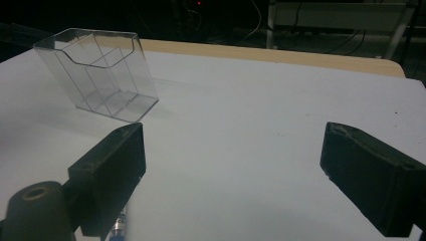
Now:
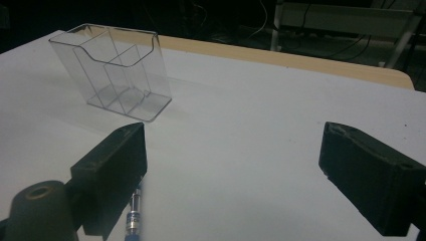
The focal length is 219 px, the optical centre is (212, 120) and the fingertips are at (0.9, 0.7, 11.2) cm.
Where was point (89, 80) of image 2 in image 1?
[75, 84]
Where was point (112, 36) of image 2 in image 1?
[96, 40]
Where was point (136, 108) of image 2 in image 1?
[122, 110]
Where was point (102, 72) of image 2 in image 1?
[85, 75]
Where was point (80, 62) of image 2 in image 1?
[64, 66]
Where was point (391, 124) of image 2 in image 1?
[381, 112]
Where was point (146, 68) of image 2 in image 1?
[131, 71]
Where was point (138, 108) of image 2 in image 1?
[124, 110]
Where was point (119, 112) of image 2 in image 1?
[105, 115]
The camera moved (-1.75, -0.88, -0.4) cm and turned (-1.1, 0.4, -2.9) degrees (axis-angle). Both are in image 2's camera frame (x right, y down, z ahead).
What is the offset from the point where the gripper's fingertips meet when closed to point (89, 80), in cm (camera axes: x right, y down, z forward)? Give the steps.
In image 1: (75, 84)
Lens distortion: small
Without the rotation = (75, 84) rotated by (1.1, -0.4, 2.9) degrees = (74, 73)
Shift in x = 74 - 89 = -15 px
Pixels from centre = 74 - 212 = -138 px
Depth = (focal length * move right - pixels from centre * move ahead) / shift = (219 * (-1.75) - (-138) * (-0.4)) / (-15) = (-383.25 - 55.2) / (-15) = -438.45 / (-15) = 29.2 cm
Right of the camera = (x - centre x) * depth / focal length = (89 - 212) * 29.2 / 219 = -16.4 cm
Down from the camera = (y - centre y) * depth / focal length = (80 - 120) * 29.2 / 219 = -5.3 cm
Offset = (right, down, depth) - fingertips = (-16.4, -5.3, 29.2) - (0.9, 0.7, 11.2) = (-17.3, -6.0, 18.0) cm
If I closed now, would that point be between the fingertips? no
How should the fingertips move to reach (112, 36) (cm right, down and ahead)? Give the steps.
In image 1: (96, 40)
Lens distortion: small
Without the rotation = (96, 40) rotated by (1.1, -0.4, 2.9) degrees = (98, 29)
Shift in x = 98 - 112 = -14 px
Pixels from centre = 98 - 212 = -114 px
Depth = (focal length * move right - pixels from centre * move ahead) / shift = (219 * (-1.75) - (-114) * (-0.4)) / (-14) = (-383.25 - 45.6) / (-14) = -428.85 / (-14) = 30.6 cm
Right of the camera ~ -14.2 cm
Down from the camera ~ -11.8 cm
Offset = (right, down, depth) - fingertips = (-14.2, -11.8, 30.6) - (0.9, 0.7, 11.2) = (-15.1, -12.5, 19.4) cm
If I closed now, would that point be between the fingertips? no
